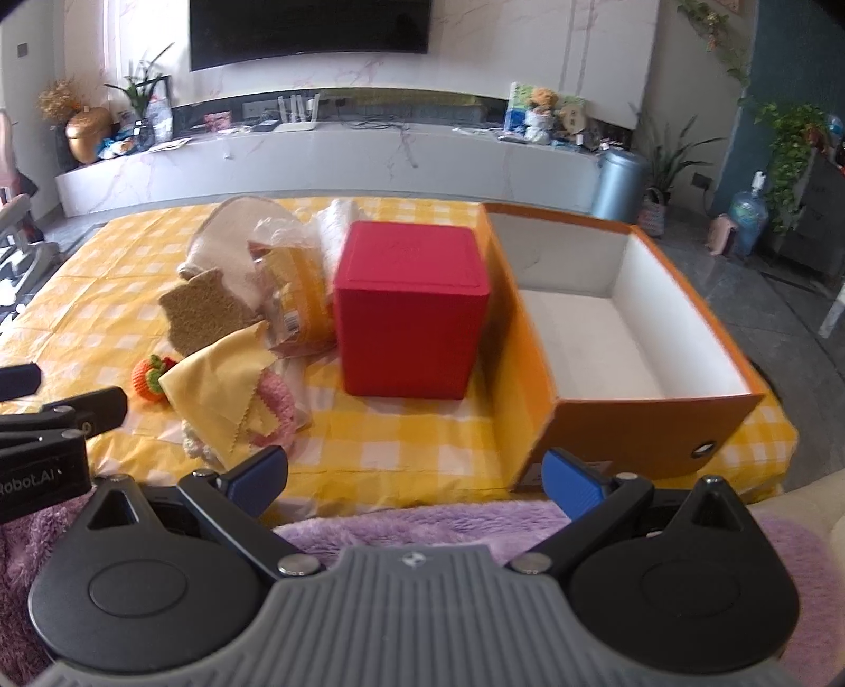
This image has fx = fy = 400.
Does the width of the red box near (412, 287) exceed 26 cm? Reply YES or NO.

NO.

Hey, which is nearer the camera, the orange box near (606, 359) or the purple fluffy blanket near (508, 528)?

The purple fluffy blanket.

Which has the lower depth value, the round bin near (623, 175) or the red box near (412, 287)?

The red box.

